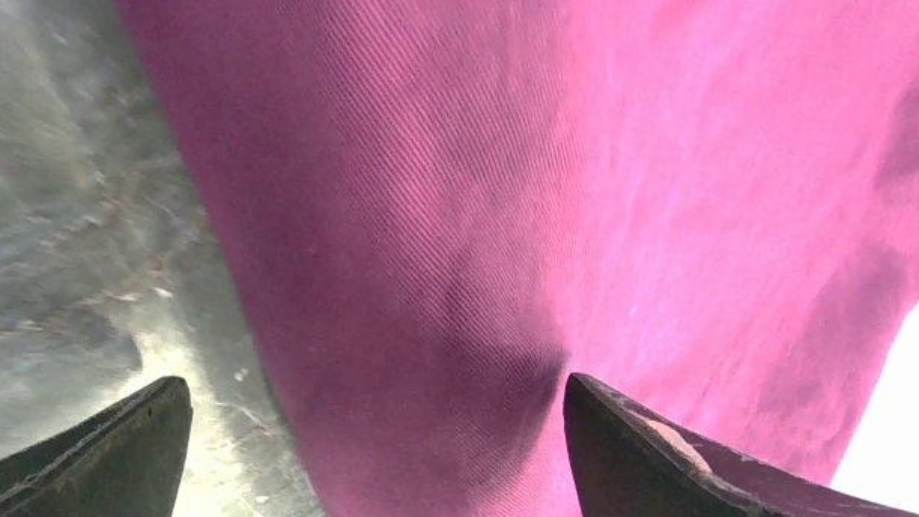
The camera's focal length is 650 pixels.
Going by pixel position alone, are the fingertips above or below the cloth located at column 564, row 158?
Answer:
below
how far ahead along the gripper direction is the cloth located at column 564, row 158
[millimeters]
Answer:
8 mm
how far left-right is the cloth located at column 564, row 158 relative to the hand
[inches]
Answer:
1.3 in to the right
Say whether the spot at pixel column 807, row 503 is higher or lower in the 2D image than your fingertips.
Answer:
lower
